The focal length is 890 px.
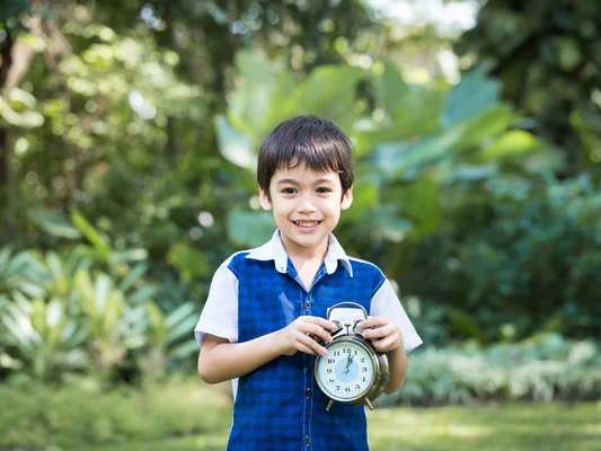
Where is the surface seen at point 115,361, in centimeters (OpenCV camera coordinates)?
(-132, 97, 639)

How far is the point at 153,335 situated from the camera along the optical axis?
662 cm

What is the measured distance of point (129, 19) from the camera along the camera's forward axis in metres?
9.19

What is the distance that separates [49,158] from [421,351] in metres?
4.02

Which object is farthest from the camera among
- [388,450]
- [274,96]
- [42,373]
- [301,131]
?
[274,96]

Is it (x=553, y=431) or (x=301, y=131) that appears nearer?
(x=301, y=131)

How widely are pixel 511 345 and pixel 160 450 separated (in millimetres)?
3788

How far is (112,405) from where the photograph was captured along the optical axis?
5534mm

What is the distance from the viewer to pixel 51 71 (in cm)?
853

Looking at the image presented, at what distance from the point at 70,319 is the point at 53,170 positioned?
2676mm

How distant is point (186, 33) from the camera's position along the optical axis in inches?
376

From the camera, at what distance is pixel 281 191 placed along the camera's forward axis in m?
2.07

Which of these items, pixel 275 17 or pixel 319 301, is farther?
pixel 275 17

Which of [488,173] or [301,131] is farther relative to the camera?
[488,173]

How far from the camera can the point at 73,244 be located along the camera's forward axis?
340 inches

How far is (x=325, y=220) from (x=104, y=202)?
701 centimetres

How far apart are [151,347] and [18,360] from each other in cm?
96

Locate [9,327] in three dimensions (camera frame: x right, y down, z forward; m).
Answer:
(-2.01, 0.71, 6.21)

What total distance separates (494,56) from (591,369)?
4.34 m

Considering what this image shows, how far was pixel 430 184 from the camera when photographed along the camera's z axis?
7.94 meters

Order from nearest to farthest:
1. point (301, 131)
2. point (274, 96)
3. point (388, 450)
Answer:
point (301, 131) < point (388, 450) < point (274, 96)

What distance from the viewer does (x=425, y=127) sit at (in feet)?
26.2

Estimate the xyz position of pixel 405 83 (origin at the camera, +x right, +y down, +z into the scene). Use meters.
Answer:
(1.01, -1.36, 8.57)
